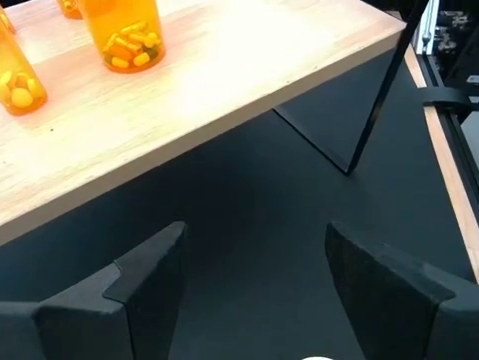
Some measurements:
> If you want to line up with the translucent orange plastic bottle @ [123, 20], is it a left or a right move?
Left
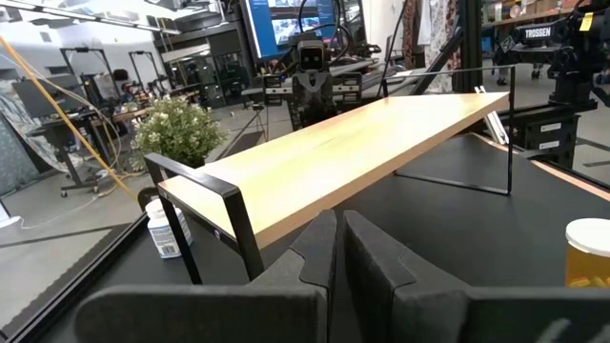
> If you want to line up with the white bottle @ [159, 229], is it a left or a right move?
Left
